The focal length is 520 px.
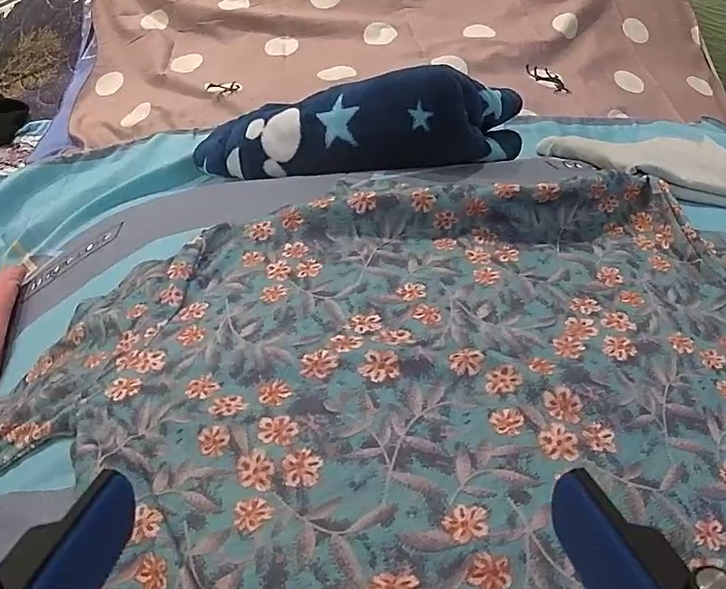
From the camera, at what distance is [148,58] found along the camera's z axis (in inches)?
38.35

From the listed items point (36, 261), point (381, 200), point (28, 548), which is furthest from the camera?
point (36, 261)

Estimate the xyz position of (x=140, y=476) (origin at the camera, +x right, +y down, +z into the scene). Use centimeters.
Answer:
(-10.4, 8.5, 21.4)

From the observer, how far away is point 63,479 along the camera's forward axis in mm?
229

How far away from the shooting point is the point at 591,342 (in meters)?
0.270

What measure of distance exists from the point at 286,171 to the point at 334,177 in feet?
0.276

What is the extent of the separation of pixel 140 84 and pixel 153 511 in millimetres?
995

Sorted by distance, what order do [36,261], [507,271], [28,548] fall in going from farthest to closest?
[36,261] → [507,271] → [28,548]

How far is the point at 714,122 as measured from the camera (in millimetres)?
759

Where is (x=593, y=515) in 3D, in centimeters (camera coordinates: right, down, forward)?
(4.7, 4.4, 8.9)

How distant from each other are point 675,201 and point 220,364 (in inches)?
13.52

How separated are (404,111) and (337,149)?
0.281 feet

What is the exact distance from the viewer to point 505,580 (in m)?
0.162

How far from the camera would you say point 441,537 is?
7.12 inches

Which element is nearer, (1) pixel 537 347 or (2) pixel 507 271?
(1) pixel 537 347

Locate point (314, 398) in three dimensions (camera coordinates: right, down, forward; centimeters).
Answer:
(-2.4, 5.2, 25.3)

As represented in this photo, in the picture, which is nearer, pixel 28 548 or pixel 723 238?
pixel 28 548

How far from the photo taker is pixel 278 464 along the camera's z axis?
0.220m

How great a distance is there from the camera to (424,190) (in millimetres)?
369

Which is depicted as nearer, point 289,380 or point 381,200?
point 289,380

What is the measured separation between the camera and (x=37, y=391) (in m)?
0.300

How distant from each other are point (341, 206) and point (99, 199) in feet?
1.411

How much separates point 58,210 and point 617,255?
2.283 ft
